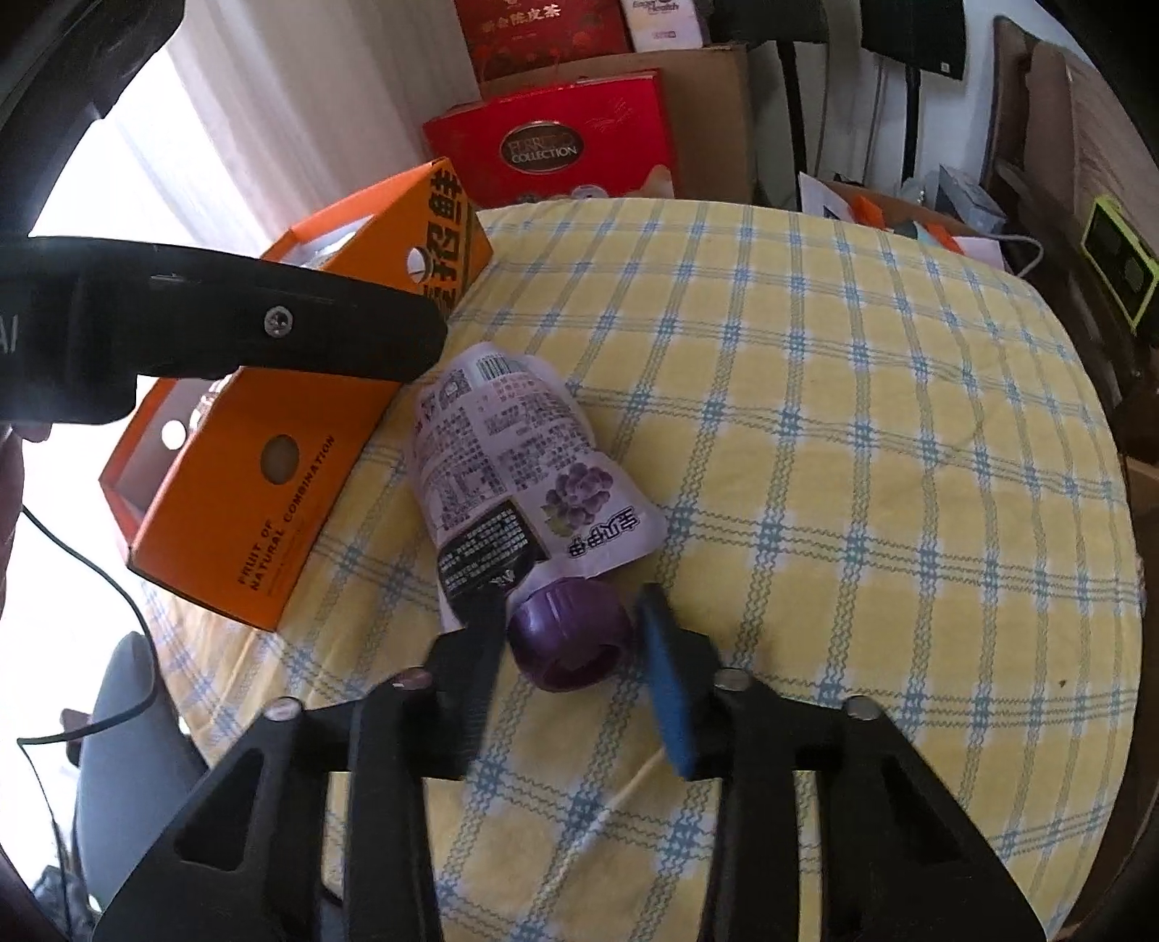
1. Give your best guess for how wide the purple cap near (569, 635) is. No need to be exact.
30 millimetres
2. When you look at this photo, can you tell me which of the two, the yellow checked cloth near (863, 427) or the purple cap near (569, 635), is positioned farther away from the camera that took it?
the yellow checked cloth
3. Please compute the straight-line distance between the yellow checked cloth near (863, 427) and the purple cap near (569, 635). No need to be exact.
131 millimetres
